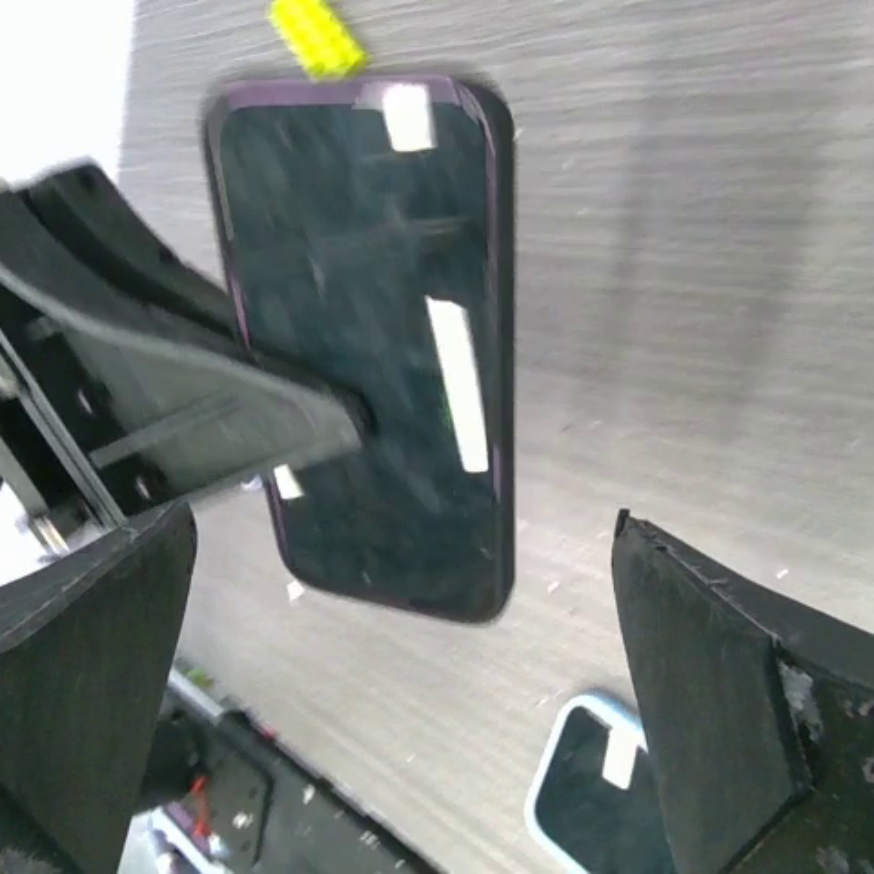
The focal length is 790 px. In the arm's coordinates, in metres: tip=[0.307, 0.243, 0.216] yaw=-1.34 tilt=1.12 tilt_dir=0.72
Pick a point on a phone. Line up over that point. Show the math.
Phone: at (594, 811)
Spot straight below the gripper: (783, 501)
Gap right in the image ≈ -0.078 m
Gap up in the image ≈ -0.137 m
Image right, in the arm's axes = (cos(yaw), sin(yaw)) = (cos(-1.34), sin(-1.34)) = (0.229, -0.973)
Image up, in the arm's axes = (-sin(yaw), cos(yaw)) = (0.973, 0.229)
Move = gap right × image right + gap up × image up = -0.078 × (0.229, -0.973) + (-0.137) × (0.973, 0.229) = (-0.151, 0.045) m
Target = tip + move = (0.307, 0.243) + (-0.151, 0.045) = (0.156, 0.288) m
Distance to move = √((-0.151)² + 0.045²) = 0.158 m
Lined up to begin with (within 0.02 m)? 0.158 ≥ 0.02, so no
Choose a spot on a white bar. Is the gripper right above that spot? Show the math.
White bar: at (450, 317)
Spot straight below the gripper: (783, 501)
Gap right in the image ≈ -0.017 m
Gap up in the image ≈ 0.047 m
Image right, in the arm's axes = (cos(yaw), sin(yaw)) = (cos(-1.34), sin(-1.34)) = (0.229, -0.973)
Image up, in the arm's axes = (-sin(yaw), cos(yaw)) = (0.973, 0.229)
Move = gap right × image right + gap up × image up = -0.017 × (0.229, -0.973) + 0.047 × (0.973, 0.229) = (0.042, 0.027) m
Target = tip + move = (0.307, 0.243) + (0.042, 0.027) = (0.349, 0.270) m
Distance to move = √(0.042² + 0.027²) = 0.050 m
Lined up (within 0.02 m)? 0.050 ≥ 0.02, so no
